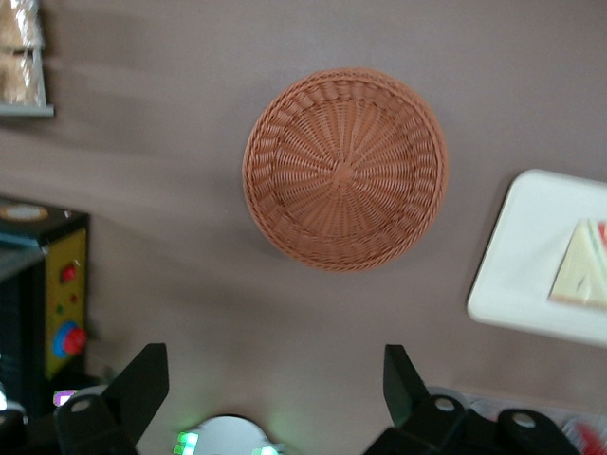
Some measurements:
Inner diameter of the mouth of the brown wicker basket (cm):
27.4
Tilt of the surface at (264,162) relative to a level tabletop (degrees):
54
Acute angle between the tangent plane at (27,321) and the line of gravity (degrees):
61
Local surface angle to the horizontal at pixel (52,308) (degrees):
90
